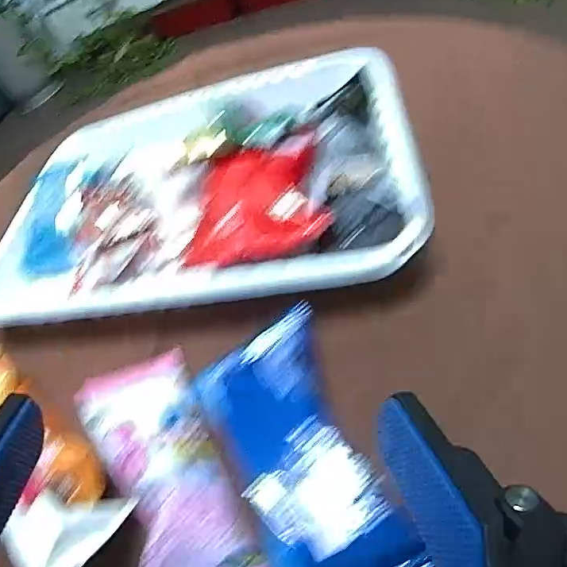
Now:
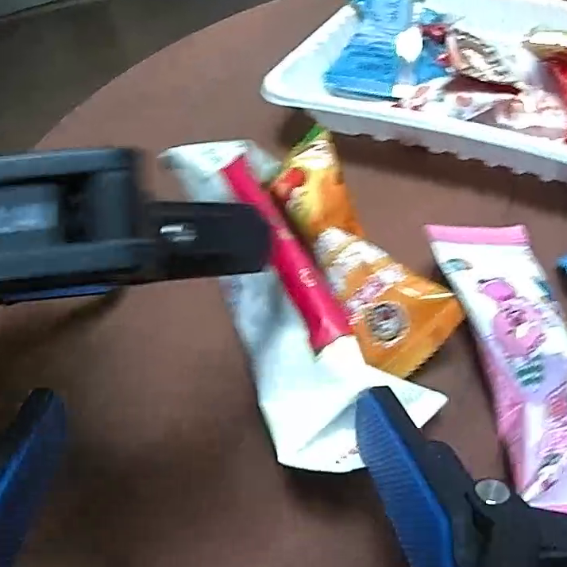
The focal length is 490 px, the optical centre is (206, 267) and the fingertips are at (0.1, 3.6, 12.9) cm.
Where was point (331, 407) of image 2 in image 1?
[48, 545]
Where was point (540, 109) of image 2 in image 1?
[179, 234]
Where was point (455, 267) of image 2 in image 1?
[97, 420]
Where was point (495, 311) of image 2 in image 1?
[115, 456]
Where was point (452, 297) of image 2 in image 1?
[92, 451]
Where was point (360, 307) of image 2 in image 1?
[44, 478]
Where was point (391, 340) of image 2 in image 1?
[70, 494]
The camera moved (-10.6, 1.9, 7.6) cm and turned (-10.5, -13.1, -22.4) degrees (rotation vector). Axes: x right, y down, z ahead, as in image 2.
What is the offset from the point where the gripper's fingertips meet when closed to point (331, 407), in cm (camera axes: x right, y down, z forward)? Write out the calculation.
Same point in image 1: (48, 545)
Lens distortion: too large to triangulate
Depth ≈ 12.6 cm
Right of the camera ≈ 3.4 cm
Down from the camera ≈ 3.8 cm
Offset = (right, down, depth) − fingertips = (3.4, 3.8, 12.6) − (0.1, 3.6, 12.9) = (3.3, 0.2, -0.3) cm
Between the fingers? maybe
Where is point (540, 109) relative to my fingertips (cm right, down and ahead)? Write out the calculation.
Same point in image 1: (179, 234)
Lens distortion: too large to triangulate
Depth ≈ 20.0 cm
Right of the camera ≈ 17.3 cm
Down from the camera ≈ -8.2 cm
Offset = (right, down, depth) − fingertips = (17.3, -8.2, 20.0) − (0.1, 3.6, 12.9) = (17.2, -11.8, 7.1) cm
Between the fingers? no
